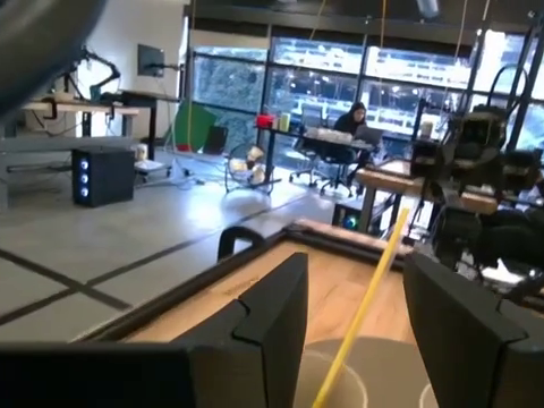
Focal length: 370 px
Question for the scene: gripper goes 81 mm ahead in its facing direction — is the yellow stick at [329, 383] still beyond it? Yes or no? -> Yes
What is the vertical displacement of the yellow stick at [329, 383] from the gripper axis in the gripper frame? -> 182 mm down relative to the gripper axis.
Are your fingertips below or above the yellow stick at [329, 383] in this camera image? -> In the camera image, the fingertips are above the yellow stick at [329, 383].
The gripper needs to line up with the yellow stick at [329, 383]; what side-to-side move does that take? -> 8 mm left, more or less.
